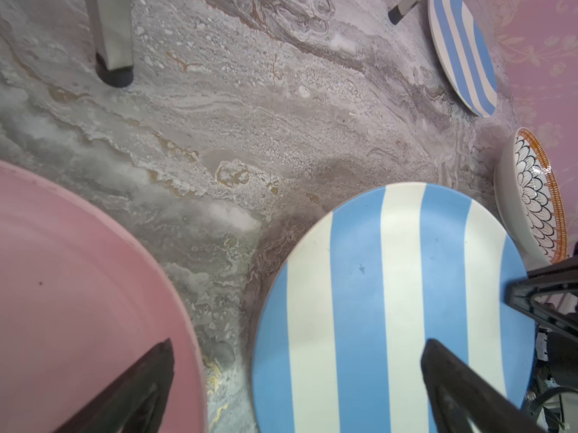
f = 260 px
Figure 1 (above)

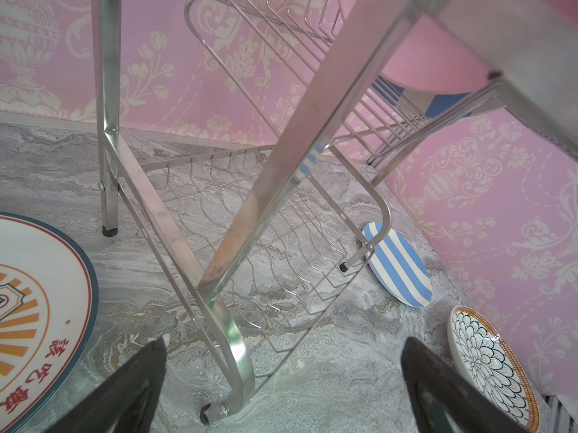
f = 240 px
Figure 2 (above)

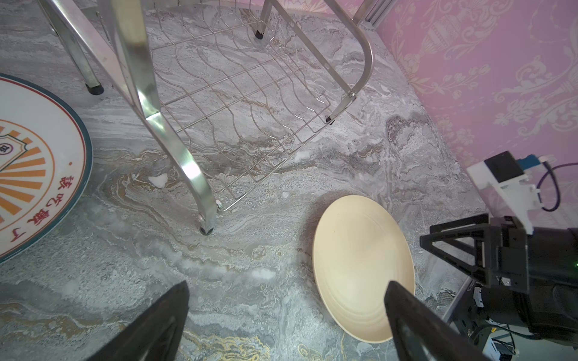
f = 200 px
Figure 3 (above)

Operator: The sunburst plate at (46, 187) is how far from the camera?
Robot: 21.1 cm
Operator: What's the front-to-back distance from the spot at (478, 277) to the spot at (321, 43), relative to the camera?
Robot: 28.1 cm
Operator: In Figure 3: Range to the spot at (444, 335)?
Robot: 6.5 cm
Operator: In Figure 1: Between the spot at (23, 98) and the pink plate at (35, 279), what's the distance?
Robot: 7.4 cm
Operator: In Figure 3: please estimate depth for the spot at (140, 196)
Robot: 24.8 cm
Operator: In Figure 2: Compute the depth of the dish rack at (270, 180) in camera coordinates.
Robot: 9.2 cm
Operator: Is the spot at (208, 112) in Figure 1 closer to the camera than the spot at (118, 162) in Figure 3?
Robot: yes
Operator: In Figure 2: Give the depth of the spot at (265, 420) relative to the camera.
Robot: 27.1 cm
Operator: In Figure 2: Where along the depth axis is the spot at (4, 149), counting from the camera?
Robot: 28.9 cm
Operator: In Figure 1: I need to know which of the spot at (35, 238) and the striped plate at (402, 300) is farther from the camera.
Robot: the striped plate at (402, 300)
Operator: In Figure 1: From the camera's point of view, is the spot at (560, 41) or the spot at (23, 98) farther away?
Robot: the spot at (560, 41)
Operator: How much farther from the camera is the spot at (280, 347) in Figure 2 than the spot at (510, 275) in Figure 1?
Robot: 14.1 cm
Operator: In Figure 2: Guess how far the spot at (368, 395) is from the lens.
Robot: 35.1 cm
